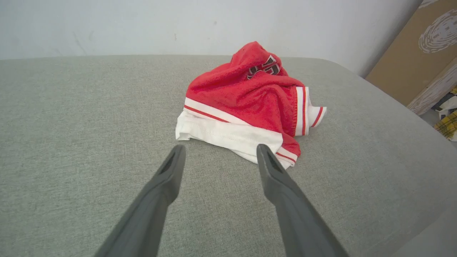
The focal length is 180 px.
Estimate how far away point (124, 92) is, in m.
0.267
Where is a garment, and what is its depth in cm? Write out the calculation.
Pixel: (250, 109)
Edges: (191, 83), (320, 121)
Size in the image = √((320 − 191)² + (121 − 83)²) = 134 px
True size ≈ 18.2 cm
Depth = focal length × true size ÷ size in the image = 180 × 18.2 ÷ 134 = 24.4 cm
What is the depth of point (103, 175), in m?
0.180
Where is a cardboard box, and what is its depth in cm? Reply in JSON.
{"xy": [418, 57], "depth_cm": 74.5}
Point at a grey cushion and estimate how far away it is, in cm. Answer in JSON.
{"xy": [91, 109], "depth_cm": 23.3}
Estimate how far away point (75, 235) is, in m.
0.146
